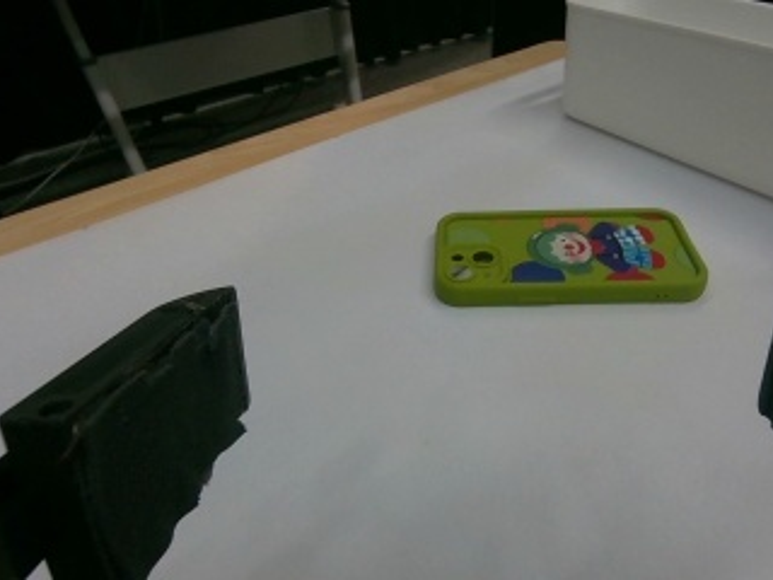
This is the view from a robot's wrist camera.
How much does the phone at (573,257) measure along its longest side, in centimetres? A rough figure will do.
Around 15 cm, longest side.
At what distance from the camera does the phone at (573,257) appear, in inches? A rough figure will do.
It's roughly 12 in from the lens.
